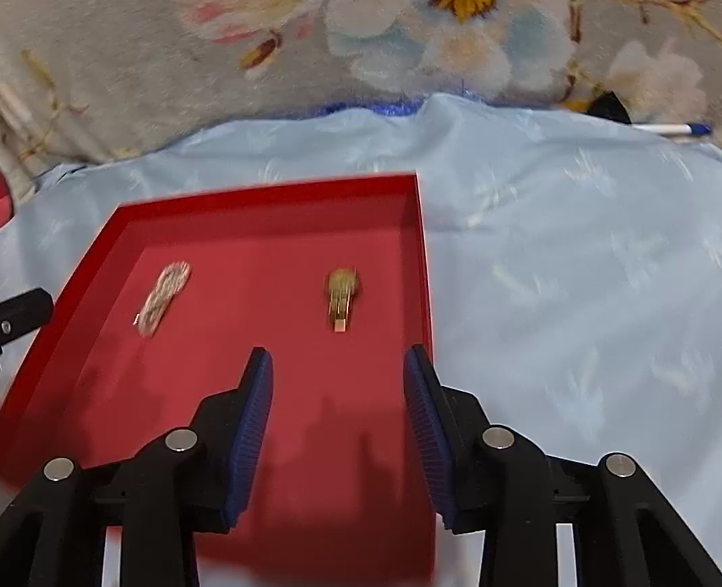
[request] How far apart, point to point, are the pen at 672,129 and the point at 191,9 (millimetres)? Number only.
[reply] 492
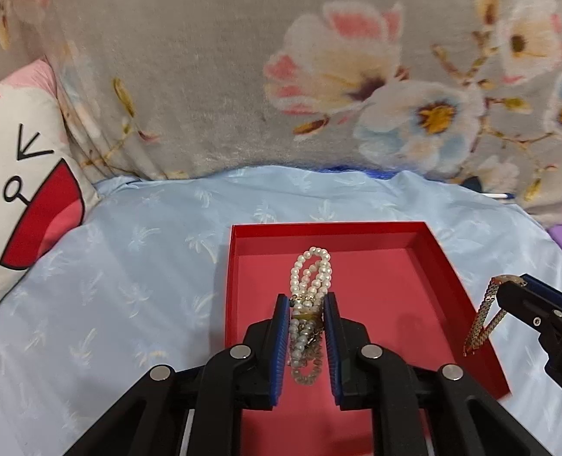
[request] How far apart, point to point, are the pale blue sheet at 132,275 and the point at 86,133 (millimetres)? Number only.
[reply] 295
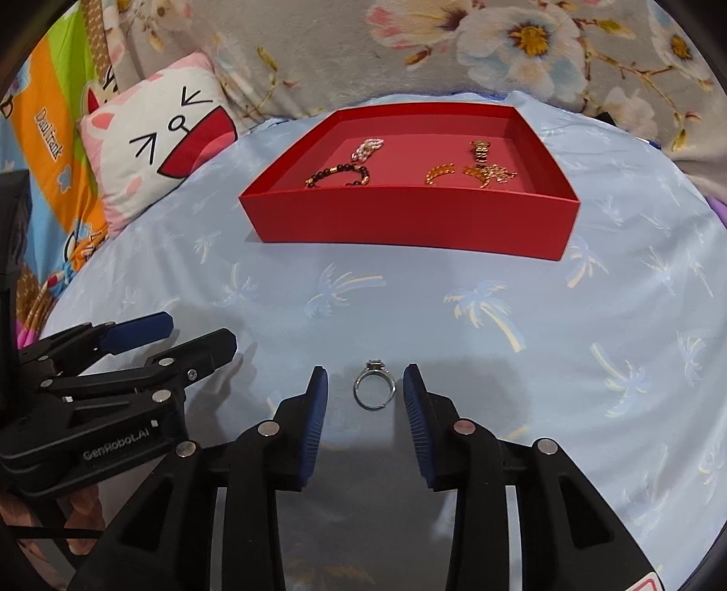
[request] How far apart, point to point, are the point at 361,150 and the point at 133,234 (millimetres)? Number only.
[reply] 400
